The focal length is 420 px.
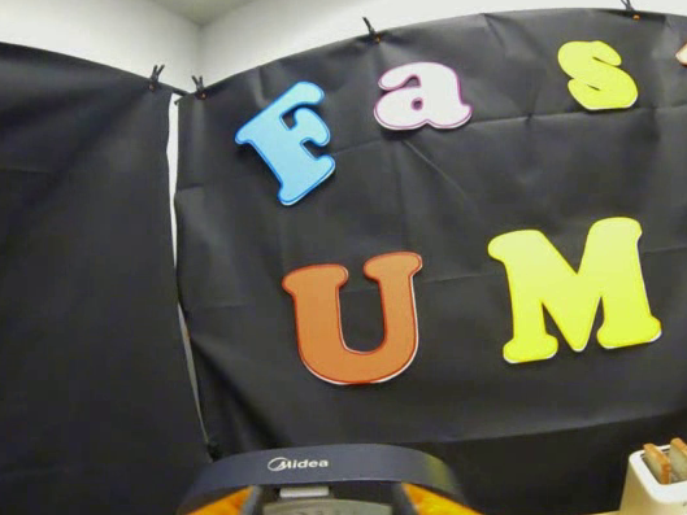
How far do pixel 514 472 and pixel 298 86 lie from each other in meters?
1.15

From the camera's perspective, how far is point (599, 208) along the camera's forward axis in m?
0.70

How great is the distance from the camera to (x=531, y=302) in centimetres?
69.9

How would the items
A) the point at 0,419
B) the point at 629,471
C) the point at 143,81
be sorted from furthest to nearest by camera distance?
the point at 143,81
the point at 0,419
the point at 629,471

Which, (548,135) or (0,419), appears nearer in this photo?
(0,419)

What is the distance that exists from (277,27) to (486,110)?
120.2 centimetres

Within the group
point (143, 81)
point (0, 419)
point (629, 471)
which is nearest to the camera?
point (629, 471)

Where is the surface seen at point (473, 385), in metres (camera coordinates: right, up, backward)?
(0.237, -0.257, -0.687)

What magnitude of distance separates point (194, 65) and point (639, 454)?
2239mm

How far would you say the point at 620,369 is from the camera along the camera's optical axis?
23.51 inches

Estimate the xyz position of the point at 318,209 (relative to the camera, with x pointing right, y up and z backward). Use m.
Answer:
(-0.055, 0.125, -0.938)

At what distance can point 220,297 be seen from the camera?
3.137ft

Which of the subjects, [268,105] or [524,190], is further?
[268,105]

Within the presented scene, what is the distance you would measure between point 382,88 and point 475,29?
0.34 metres

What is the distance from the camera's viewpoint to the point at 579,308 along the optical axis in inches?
26.04

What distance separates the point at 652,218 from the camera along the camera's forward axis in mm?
648

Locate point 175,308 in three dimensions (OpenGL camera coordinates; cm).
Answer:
(-41.8, -13.5, -96.7)

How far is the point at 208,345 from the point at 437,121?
0.80m

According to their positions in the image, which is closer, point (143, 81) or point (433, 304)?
point (433, 304)

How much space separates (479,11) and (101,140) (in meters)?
1.09

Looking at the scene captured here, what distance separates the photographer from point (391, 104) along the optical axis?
940mm

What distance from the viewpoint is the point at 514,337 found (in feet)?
2.26

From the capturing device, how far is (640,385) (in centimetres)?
57.2
